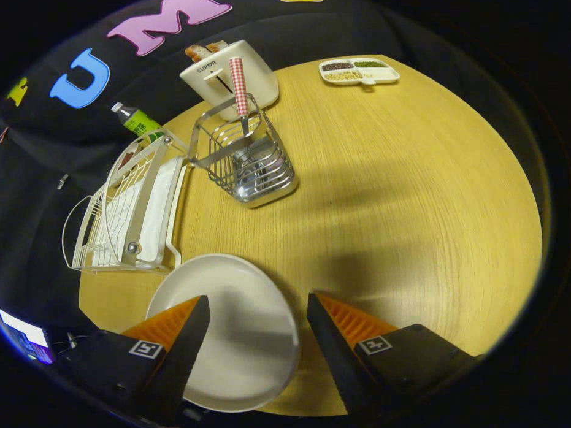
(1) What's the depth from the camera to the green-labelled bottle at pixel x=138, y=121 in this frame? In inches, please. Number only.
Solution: 13.0
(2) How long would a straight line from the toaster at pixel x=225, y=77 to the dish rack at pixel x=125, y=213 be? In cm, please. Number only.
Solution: 38.9
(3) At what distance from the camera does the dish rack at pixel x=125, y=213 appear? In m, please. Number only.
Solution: 0.354
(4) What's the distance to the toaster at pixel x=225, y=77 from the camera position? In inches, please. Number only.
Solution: 9.1
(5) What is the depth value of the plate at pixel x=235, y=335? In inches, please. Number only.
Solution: 6.0
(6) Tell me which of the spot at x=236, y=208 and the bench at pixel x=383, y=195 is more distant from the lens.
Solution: spot at x=236, y=208
